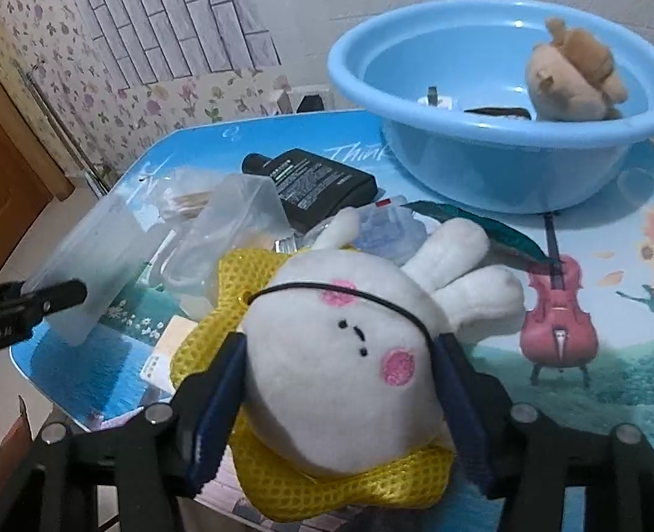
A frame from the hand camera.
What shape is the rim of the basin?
The basin's rim is round.

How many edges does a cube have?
Twelve edges

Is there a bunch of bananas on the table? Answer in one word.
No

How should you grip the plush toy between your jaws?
Squeeze it gently around its soft head and lift slowly so the fabric isn't pinched or torn.

Does the white plush rabbit located at column 346, row 367 lie farther from the camera than the spot located at column 515, row 237?
no

